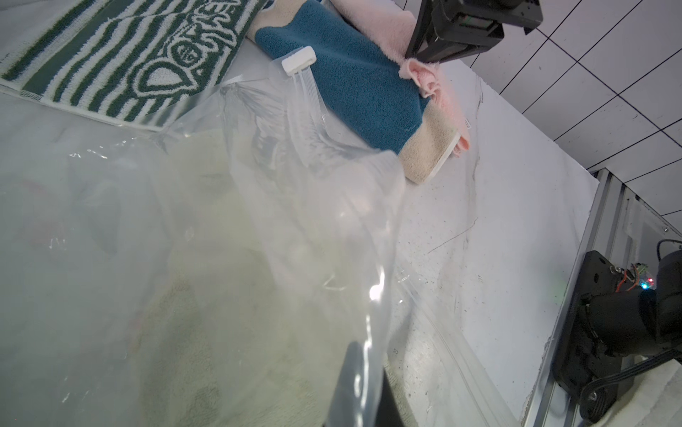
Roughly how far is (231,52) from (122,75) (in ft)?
0.370

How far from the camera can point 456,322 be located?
0.260 m

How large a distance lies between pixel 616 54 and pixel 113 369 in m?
0.690

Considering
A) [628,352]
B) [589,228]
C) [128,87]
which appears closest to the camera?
[128,87]

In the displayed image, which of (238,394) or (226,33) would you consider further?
(226,33)

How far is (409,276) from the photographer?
26.4 cm

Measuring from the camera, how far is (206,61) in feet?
0.887

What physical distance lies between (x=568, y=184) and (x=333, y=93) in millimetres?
412

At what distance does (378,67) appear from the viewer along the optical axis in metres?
0.292

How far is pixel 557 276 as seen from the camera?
1.060 feet

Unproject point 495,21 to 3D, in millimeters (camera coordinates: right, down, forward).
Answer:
(107, -137, 181)

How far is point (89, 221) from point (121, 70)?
15.6 cm

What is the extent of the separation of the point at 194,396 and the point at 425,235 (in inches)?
10.09

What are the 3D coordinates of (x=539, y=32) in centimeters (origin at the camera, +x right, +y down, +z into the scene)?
(31.2, -28.6, 40.1)

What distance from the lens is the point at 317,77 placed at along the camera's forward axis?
30.6 cm

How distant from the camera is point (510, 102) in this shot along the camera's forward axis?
48.2 cm

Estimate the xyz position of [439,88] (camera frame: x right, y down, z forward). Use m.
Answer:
(0.104, -0.143, 0.291)

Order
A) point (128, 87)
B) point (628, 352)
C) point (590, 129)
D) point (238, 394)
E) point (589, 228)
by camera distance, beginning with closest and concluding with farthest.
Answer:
1. point (238, 394)
2. point (128, 87)
3. point (628, 352)
4. point (589, 228)
5. point (590, 129)

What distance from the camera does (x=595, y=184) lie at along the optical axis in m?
0.423

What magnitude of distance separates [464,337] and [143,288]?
0.303 meters

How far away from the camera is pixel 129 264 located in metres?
0.198

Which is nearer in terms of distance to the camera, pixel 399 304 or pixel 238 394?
pixel 238 394

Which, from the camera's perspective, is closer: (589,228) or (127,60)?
(127,60)
